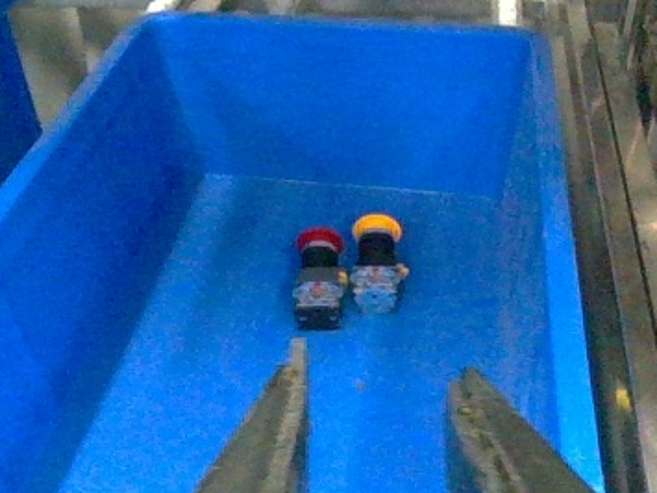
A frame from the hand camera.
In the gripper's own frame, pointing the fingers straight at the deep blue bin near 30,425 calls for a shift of 0.188 m to the left and 0.268 m down.
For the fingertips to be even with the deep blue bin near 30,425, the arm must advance 0.259 m.
